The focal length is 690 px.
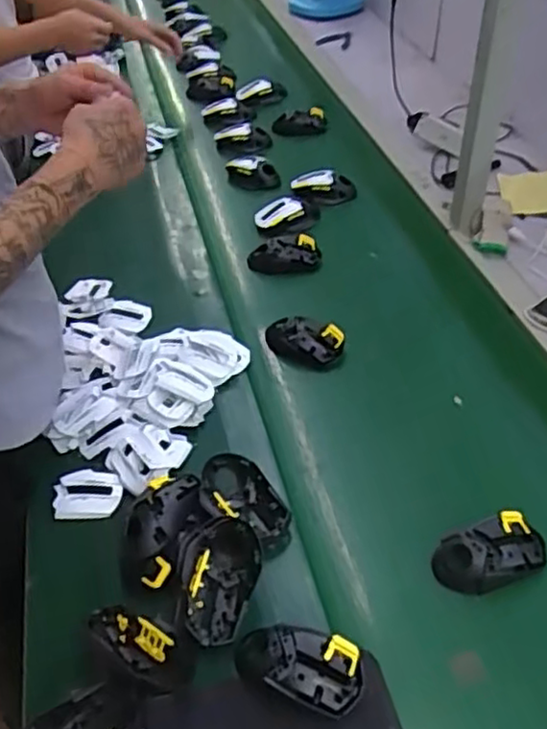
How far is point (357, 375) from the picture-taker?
980 mm

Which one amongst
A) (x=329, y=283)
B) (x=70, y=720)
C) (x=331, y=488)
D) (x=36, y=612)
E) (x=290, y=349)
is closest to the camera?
(x=70, y=720)

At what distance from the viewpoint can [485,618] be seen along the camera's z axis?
72.2cm

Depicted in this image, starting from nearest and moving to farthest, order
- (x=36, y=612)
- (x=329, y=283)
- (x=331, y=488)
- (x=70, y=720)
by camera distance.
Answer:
(x=70, y=720), (x=36, y=612), (x=331, y=488), (x=329, y=283)

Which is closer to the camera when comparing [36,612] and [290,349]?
[36,612]

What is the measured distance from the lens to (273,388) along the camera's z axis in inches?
37.72

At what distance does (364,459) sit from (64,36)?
3.716 ft

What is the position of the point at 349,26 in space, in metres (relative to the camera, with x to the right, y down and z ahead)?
(0.236, -1.043, 2.082)

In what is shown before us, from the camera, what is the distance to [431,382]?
95.6cm

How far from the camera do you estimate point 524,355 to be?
97.1 cm

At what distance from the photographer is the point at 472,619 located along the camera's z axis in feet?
2.371

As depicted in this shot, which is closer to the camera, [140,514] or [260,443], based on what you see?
[140,514]

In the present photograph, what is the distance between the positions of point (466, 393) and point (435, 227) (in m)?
0.408

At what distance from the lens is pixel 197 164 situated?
150.2 centimetres

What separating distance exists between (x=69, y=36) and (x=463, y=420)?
116.6 cm

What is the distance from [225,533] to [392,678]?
0.222 meters

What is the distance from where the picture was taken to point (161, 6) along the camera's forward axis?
95.83 inches

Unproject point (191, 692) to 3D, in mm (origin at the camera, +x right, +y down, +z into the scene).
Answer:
(-76, 302, 646)

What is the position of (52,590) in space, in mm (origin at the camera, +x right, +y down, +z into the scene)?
(-237, 241, 742)

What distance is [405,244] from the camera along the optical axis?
3.894ft

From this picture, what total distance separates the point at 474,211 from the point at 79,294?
68.3 cm

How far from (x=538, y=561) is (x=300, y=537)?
250mm

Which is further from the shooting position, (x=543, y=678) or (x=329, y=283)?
(x=329, y=283)
